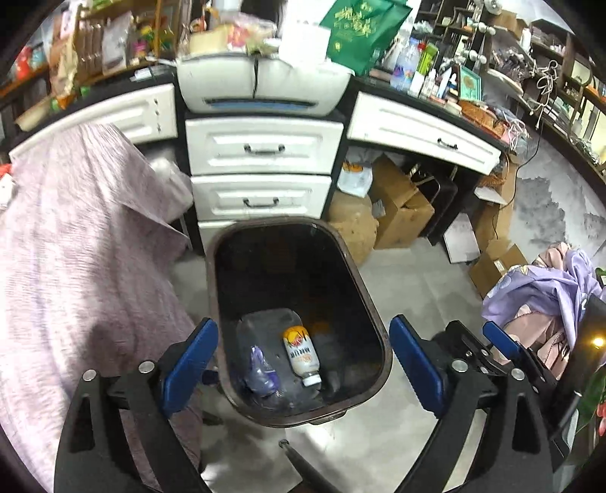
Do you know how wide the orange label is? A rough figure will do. around 6 cm
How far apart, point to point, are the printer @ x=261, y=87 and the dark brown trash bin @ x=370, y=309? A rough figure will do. around 50 cm
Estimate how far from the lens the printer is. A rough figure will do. around 42 cm
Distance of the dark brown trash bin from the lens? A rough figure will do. around 30 cm
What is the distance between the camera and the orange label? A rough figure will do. around 48 cm
